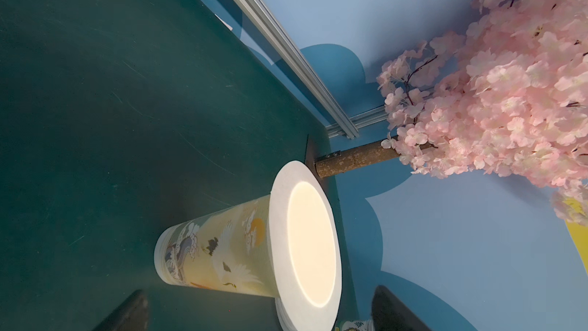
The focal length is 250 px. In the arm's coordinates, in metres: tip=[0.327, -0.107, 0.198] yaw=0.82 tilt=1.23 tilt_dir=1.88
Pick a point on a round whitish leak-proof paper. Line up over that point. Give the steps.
Round whitish leak-proof paper: pixel (306, 248)
Going straight down, the gripper lands at: (68, 289)
Error right in the image ≈ 0.082 m
Error up in the image ≈ 0.023 m
Image right, in the arm's axes = (cos(yaw), sin(yaw)) = (cos(0.82), sin(0.82)) = (0.682, 0.731)
Image up, in the arm's axes = (-sin(yaw), cos(yaw)) = (-0.731, 0.682)
Move = error right * image right + error up * image up = 0.082 * (0.682, 0.731) + 0.023 * (-0.731, 0.682) = (0.039, 0.076) m
Target = tip + move = (0.327, -0.107) + (0.039, 0.076) = (0.366, -0.031) m
Distance to move = sqrt(0.039^2 + 0.076^2) = 0.085 m
Lined up before the move (within 0.02 m)? 0.085 >= 0.02, so no
